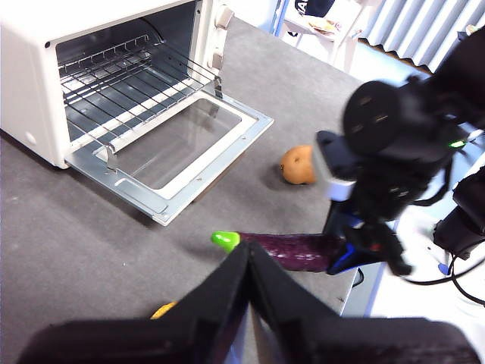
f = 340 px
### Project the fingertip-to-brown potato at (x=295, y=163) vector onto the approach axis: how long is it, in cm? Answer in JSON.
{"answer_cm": 40.6}

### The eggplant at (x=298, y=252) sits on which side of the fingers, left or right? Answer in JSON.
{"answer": "right"}

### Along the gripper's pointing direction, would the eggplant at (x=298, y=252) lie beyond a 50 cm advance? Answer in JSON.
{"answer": false}

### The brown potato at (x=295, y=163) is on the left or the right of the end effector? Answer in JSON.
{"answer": "right"}

